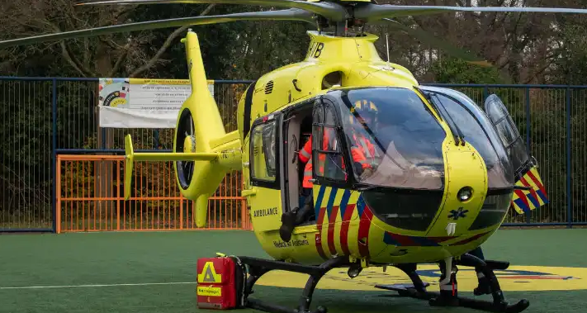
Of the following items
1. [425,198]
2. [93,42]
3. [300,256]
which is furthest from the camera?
[93,42]

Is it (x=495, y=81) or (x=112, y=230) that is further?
(x=495, y=81)

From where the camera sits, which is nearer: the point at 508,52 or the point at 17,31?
the point at 17,31

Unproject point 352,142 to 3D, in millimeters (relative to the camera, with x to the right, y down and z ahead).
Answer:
(524, -125, 9345)

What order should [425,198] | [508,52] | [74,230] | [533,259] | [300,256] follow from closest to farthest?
1. [425,198]
2. [300,256]
3. [533,259]
4. [74,230]
5. [508,52]

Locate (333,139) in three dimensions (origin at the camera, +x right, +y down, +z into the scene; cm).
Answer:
(37, -16, 957)

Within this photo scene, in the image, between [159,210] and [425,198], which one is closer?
[425,198]

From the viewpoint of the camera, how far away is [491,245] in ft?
66.0

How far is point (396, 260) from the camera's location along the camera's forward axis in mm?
9647

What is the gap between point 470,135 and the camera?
936 centimetres

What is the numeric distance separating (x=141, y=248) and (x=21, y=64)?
13.6 m

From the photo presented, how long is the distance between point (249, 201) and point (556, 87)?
640 inches

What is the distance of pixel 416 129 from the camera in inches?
362

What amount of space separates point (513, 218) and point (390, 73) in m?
16.4

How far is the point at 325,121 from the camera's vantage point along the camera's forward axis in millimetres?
9699

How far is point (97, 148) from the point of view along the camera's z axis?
83.5 ft

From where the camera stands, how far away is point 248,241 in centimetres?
2191

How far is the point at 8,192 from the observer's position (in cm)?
2786

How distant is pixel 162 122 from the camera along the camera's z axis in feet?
81.4

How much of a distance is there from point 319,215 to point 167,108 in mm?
15226

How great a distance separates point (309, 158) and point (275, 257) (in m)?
1.32

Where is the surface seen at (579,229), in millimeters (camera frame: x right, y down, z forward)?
(7178, 1833, 26020)

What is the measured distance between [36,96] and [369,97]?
21164mm
